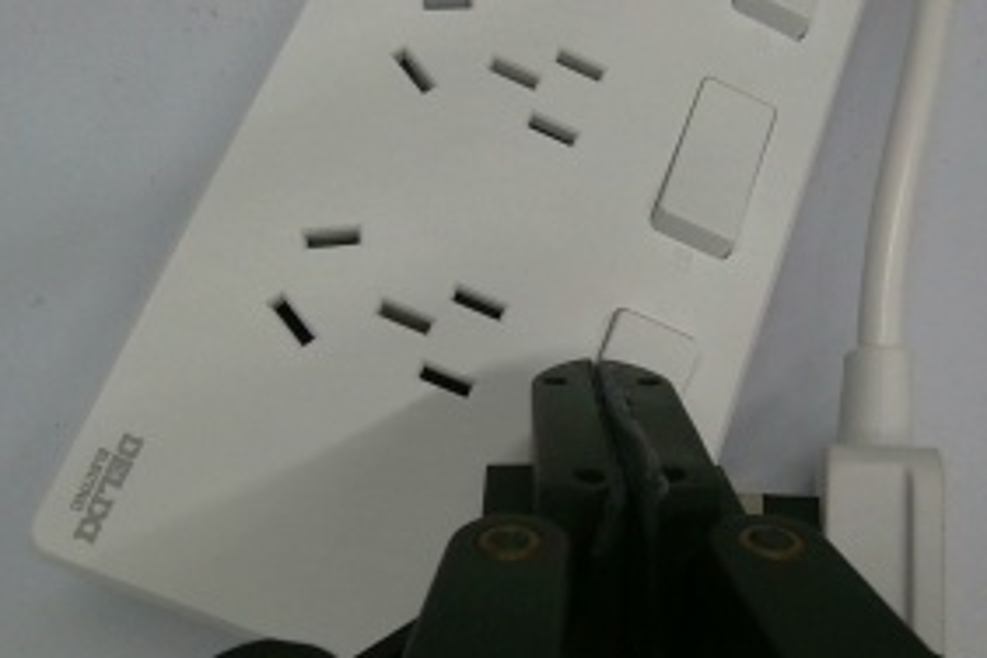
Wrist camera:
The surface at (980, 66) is 0mm above the work surface.
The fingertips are 23mm off the work surface.
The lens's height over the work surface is 133mm.
